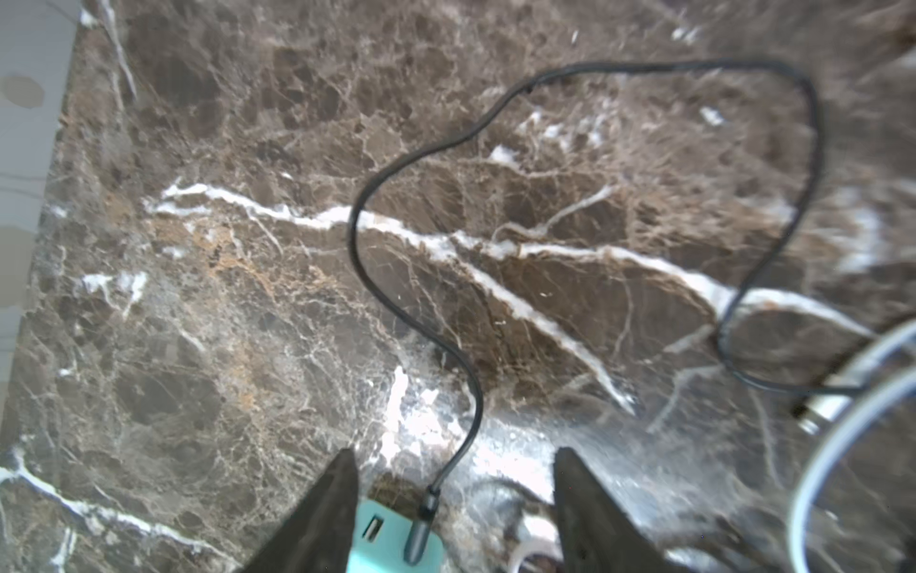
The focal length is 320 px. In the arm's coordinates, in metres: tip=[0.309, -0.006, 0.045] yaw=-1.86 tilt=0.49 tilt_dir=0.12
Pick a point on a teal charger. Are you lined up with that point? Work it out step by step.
Teal charger: at (383, 528)
Spot straight below the gripper: (469, 419)
Offset right in the picture ≈ -0.034 m
Offset up in the picture ≈ -0.041 m
Picture right, in the arm's axes = (cos(yaw), sin(yaw)) = (cos(-1.86), sin(-1.86)) = (-0.285, -0.958)
Picture up, in the arm's axes = (-sin(yaw), cos(yaw)) = (0.958, -0.285)
Move = offset right · picture right + offset up · picture up = -0.034 · (-0.285, -0.958) + (-0.041) · (0.958, -0.285) = (-0.030, 0.044) m
New position = tip + move = (0.309, -0.006) + (-0.030, 0.044) = (0.279, 0.038) m
Length of the move = √((-0.030)² + 0.044²) = 0.053 m
Lined up (within 0.02 m)? 0.053 ≥ 0.02, so no
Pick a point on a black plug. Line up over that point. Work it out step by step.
Black plug: at (415, 546)
Spot straight below the gripper: (469, 419)
Offset right in the picture ≈ -0.018 m
Offset up in the picture ≈ -0.042 m
Picture right, in the arm's axes = (cos(yaw), sin(yaw)) = (cos(-1.86), sin(-1.86)) = (-0.285, -0.958)
Picture up, in the arm's axes = (-sin(yaw), cos(yaw)) = (0.958, -0.285)
Move = offset right · picture right + offset up · picture up = -0.018 · (-0.285, -0.958) + (-0.042) · (0.958, -0.285) = (-0.035, 0.029) m
New position = tip + move = (0.309, -0.006) + (-0.035, 0.029) = (0.274, 0.023) m
Length of the move = √((-0.035)² + 0.029²) = 0.045 m
Lined up before the move (within 0.02 m)? 0.045 ≥ 0.02, so no
